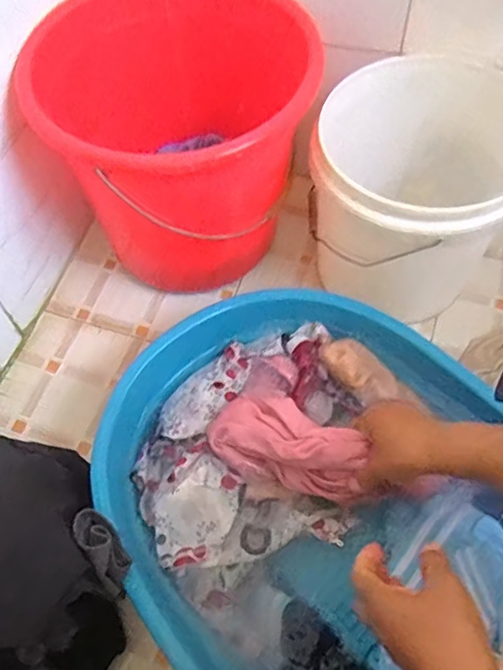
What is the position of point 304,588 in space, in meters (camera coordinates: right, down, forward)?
(0.053, 0.255, 0.549)

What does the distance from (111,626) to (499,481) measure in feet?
1.420

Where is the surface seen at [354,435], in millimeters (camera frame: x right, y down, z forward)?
(101, 101, 554)

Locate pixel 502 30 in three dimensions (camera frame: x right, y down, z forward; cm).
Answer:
(29.5, -35.7, 70.0)

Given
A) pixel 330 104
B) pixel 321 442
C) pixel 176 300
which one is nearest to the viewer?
pixel 321 442

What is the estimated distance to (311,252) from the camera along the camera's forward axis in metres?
0.881

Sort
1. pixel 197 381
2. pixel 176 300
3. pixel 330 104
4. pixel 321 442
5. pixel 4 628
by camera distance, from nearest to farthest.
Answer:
pixel 4 628 < pixel 321 442 < pixel 197 381 < pixel 330 104 < pixel 176 300

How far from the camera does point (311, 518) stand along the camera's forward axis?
58.3cm

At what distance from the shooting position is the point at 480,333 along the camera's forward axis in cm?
82.3

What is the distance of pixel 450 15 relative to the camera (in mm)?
707

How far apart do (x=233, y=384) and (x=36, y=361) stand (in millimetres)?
324

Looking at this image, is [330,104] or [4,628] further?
[330,104]

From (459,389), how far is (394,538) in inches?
7.10

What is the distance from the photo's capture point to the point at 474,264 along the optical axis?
0.854 meters

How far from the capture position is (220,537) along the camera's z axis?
0.567 metres

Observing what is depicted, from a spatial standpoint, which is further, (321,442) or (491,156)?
(491,156)

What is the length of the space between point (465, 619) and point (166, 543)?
12.46 inches

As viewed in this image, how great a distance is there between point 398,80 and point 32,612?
2.355 ft

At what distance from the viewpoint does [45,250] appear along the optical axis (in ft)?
2.742

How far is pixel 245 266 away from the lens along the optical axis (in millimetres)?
868

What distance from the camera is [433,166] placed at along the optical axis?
0.762 metres

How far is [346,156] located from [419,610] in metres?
0.609

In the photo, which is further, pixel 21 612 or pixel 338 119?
pixel 338 119
